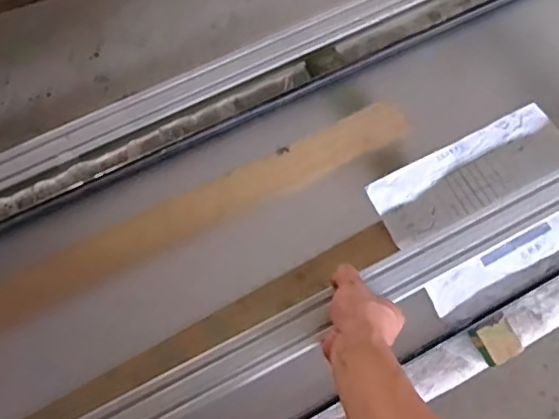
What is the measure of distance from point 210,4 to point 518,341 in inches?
60.61

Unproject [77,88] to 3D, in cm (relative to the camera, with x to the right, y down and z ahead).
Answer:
(-67.6, -40.5, 186.9)

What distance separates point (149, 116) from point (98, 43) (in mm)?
1146

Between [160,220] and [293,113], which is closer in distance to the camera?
[160,220]

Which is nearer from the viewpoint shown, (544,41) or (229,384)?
(229,384)

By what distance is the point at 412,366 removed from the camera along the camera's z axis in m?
0.752

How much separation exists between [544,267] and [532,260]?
0.058ft

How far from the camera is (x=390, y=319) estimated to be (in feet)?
2.041

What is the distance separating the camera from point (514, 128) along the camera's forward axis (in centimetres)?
79.2

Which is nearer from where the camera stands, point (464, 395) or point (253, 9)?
point (464, 395)

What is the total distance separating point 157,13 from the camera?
185.6cm

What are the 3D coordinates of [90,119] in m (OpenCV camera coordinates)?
(-0.273, -0.129, 0.804)

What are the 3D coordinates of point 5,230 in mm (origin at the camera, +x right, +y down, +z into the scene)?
(-355, 27, 722)

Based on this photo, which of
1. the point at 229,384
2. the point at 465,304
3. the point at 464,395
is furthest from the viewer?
the point at 464,395

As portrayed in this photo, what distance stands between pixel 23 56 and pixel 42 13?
6.24 inches

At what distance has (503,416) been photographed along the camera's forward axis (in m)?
1.488

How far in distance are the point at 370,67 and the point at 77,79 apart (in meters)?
1.321

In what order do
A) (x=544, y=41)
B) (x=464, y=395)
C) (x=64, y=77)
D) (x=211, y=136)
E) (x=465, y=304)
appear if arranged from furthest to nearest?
(x=64, y=77) > (x=464, y=395) > (x=544, y=41) > (x=211, y=136) > (x=465, y=304)

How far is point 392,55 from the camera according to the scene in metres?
0.841

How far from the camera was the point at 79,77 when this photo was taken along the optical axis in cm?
184.8

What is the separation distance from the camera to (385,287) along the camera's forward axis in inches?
26.09

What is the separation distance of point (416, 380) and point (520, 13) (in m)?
0.588

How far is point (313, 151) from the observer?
2.554 ft
